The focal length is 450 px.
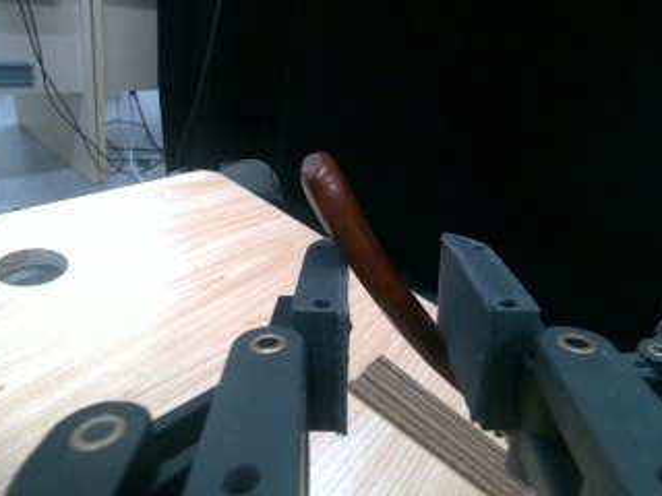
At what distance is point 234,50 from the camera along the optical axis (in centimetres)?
132.8

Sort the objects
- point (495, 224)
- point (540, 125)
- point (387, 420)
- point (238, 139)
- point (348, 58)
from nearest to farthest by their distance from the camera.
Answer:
1. point (387, 420)
2. point (540, 125)
3. point (495, 224)
4. point (348, 58)
5. point (238, 139)

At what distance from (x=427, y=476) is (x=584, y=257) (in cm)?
90.8

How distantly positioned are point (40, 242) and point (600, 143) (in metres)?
1.005

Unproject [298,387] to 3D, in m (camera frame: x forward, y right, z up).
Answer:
(0.061, -0.004, -0.019)

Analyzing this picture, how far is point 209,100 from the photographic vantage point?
53.52 inches

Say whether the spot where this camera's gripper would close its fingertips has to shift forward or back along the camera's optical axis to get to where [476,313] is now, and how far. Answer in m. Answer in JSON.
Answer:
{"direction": "back", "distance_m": 0.029}

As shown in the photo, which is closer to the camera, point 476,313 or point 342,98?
point 476,313

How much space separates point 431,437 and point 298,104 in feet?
4.313

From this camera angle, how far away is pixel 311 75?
1394 mm

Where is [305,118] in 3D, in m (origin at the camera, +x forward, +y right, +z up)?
(1.465, -0.084, 0.423)

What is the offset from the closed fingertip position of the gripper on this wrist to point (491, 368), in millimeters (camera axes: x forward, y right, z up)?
(-33, 14, -15)

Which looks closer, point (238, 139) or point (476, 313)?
point (476, 313)

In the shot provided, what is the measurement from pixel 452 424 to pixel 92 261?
0.319 meters

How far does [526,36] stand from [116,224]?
93.1cm

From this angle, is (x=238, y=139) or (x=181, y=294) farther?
(x=238, y=139)

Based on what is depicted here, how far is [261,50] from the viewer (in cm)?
139.4

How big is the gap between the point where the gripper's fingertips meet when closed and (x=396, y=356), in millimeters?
277

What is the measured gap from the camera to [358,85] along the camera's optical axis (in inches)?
50.75

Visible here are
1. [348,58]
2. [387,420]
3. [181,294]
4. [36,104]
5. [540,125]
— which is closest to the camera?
[387,420]

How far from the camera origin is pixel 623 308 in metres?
0.988

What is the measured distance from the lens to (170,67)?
4.216ft

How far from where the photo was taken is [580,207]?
3.245ft

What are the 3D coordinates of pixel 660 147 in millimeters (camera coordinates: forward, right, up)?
(858, 655, 200)

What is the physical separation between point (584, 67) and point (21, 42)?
1404mm

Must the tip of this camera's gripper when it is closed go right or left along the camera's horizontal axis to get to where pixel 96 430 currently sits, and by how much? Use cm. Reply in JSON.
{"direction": "left", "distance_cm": 4.4}

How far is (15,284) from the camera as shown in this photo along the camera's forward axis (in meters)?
0.347
